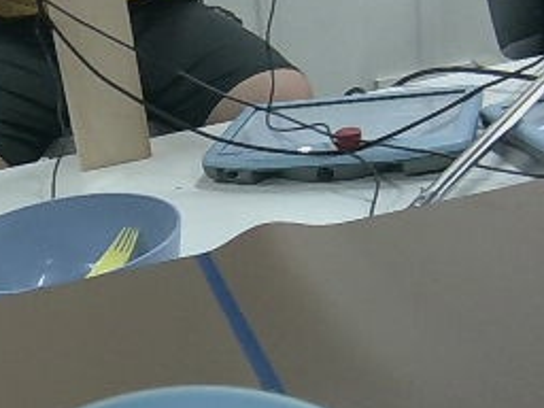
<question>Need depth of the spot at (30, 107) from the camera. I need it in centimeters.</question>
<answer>Around 148 centimeters.</answer>
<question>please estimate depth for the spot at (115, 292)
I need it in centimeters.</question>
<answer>Around 64 centimeters.</answer>
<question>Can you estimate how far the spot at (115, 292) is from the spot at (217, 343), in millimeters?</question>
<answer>Around 111 millimeters.</answer>
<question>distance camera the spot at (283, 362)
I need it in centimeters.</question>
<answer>Around 53 centimeters.</answer>
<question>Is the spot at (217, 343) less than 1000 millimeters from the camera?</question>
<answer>Yep.</answer>
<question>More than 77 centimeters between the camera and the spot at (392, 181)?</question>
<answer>Yep.</answer>
